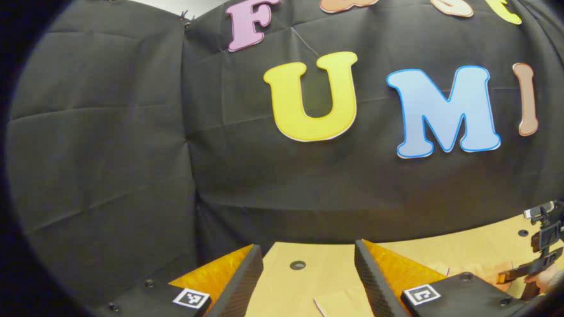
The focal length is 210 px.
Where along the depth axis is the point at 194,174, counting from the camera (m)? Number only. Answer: 1.020
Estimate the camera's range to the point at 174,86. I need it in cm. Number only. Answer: 104.9
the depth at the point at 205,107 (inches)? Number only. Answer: 39.6
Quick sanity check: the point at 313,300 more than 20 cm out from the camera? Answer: yes
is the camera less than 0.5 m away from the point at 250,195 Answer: no
